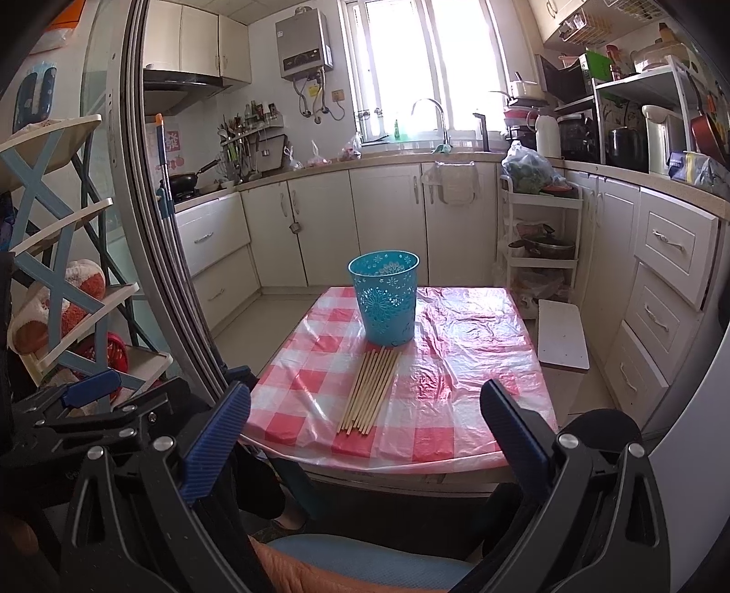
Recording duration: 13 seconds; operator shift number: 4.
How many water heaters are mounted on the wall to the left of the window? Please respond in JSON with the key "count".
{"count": 1}
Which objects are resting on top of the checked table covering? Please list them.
A perforated bucket, thin wooden sticks
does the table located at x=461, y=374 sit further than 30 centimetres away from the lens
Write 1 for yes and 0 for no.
1
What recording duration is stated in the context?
13 seconds
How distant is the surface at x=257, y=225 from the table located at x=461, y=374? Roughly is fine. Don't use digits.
One hundred fifty-two centimetres
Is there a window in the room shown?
Yes, there is.
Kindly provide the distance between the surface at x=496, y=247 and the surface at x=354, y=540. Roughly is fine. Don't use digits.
One hundred thirty-eight centimetres
